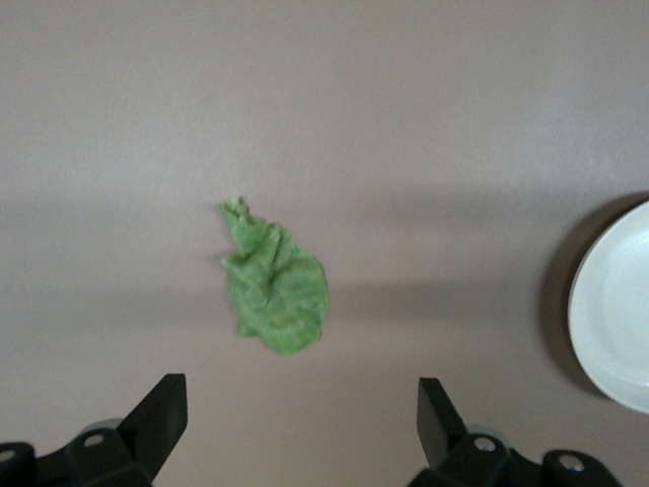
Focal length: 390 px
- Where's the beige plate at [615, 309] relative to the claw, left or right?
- right
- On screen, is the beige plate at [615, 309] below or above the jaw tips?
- above
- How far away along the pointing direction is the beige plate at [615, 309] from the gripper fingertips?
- 0.178 meters
